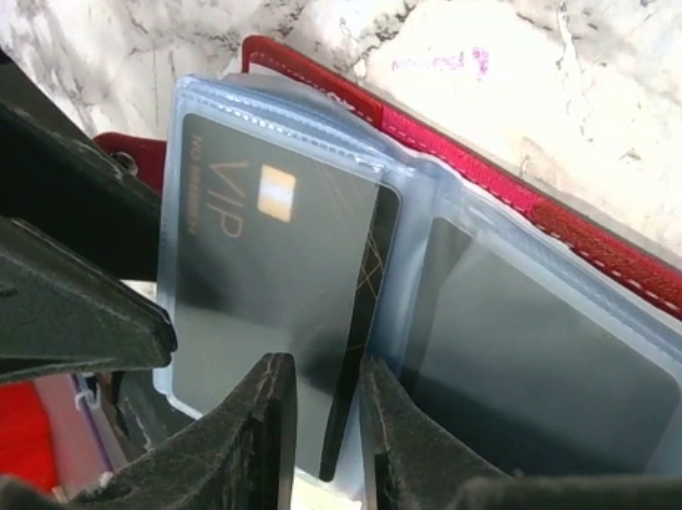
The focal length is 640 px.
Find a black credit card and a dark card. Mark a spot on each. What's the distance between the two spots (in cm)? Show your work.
Black credit card: at (287, 223), depth ≈ 13.9 cm
Dark card: at (555, 401), depth ≈ 10.4 cm
Gap across the image ≈ 5.7 cm
Depth gap = 13.9 - 10.4 = 3.5 cm
Total distance = √(gap across the image² + depth gap²) = √(5.7² + 3.5²) = 6.7 cm
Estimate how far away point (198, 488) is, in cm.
7.3
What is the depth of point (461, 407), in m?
0.122
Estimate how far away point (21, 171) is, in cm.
16.1
